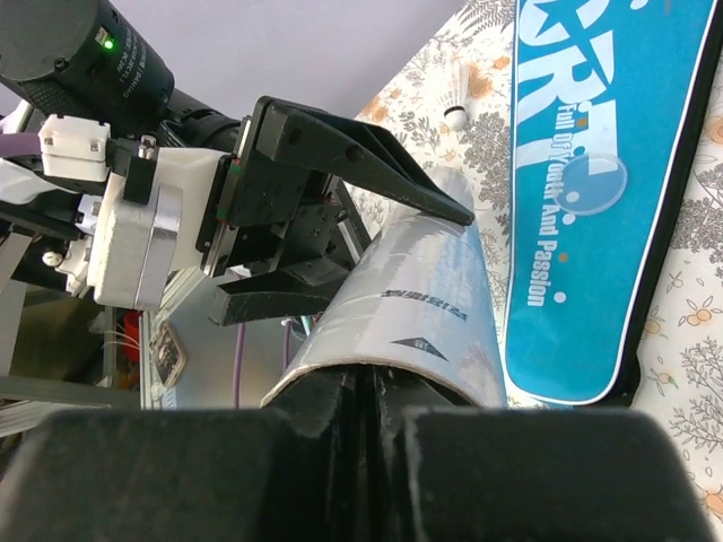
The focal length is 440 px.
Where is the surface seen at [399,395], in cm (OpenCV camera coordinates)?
(0.6, 2.3, 8.4)

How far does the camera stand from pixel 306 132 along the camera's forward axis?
0.624ft

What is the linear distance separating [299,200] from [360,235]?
1.239 ft

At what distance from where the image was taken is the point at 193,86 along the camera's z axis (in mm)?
656

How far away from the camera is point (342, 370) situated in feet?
0.323

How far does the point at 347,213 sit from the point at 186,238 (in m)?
0.457

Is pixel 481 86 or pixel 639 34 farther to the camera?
pixel 481 86

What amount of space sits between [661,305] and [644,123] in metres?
0.170

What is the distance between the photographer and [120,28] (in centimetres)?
19.6

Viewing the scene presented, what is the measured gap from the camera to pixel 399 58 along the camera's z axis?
0.727 m

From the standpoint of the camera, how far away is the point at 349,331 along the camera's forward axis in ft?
0.373

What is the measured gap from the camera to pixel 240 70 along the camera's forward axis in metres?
0.662

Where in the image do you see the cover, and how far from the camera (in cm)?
(599,192), 41.0 cm

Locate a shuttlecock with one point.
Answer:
(458,96)

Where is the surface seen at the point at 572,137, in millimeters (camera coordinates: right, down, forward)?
(211, -142, 450)

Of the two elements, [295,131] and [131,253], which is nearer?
[131,253]

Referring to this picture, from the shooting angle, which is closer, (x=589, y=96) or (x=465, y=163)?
(x=589, y=96)

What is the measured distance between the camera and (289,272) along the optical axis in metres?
0.256

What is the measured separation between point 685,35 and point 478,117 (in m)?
0.217
